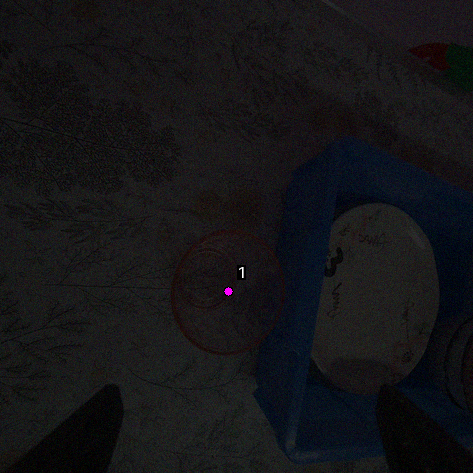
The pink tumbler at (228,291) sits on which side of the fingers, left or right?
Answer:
left
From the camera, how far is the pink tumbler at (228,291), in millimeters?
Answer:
280
